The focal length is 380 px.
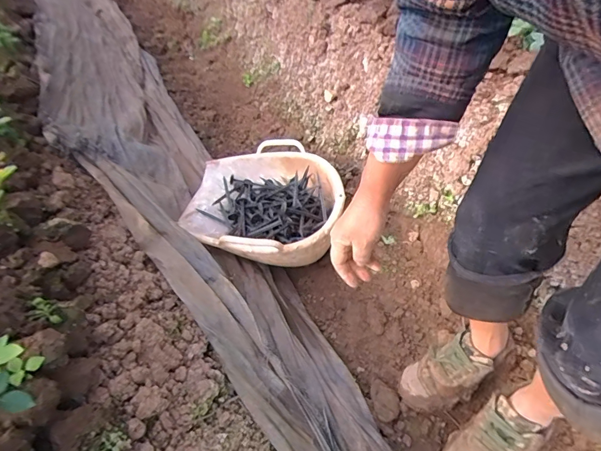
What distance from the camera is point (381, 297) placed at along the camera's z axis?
0.94 metres

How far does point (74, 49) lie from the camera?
1.61m

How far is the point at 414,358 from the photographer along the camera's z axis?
2.750ft

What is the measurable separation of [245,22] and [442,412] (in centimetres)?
188.3

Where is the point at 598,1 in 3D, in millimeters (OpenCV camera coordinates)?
(146, -109, 186)

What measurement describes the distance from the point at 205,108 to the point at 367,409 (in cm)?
139.9

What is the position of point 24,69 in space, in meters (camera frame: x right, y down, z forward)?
(-0.829, -0.469, 1.148)

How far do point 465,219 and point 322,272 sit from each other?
0.53m

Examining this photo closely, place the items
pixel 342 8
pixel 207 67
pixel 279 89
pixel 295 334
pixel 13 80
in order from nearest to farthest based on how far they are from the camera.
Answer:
pixel 295 334 < pixel 13 80 < pixel 342 8 < pixel 279 89 < pixel 207 67

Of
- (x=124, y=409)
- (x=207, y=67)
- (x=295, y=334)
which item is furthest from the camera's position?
(x=207, y=67)

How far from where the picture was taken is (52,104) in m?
1.11

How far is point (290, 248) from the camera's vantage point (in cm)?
83.1

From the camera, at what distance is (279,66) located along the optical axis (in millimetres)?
1593

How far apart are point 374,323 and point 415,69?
0.64 meters

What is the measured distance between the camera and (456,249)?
1.845 feet

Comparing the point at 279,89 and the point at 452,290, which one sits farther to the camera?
the point at 279,89

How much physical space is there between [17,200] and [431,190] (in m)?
0.92

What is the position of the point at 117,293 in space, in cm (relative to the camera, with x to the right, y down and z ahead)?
(-33.1, 12.2, 68.8)

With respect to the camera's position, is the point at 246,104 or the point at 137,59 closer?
the point at 246,104

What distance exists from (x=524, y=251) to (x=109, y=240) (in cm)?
75.5

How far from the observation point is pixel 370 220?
46.6 cm

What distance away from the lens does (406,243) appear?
1017 mm

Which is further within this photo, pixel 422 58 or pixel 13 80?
pixel 13 80
